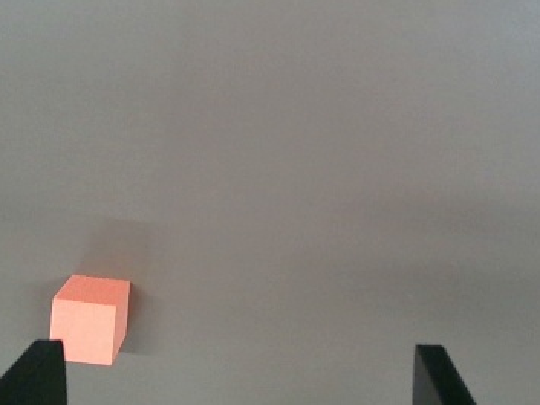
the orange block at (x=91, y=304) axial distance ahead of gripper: 379 millimeters
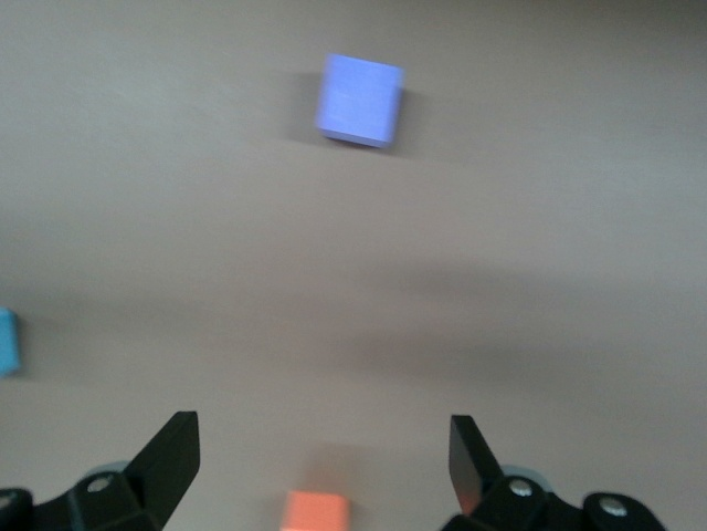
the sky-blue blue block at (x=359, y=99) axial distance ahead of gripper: 214 millimeters
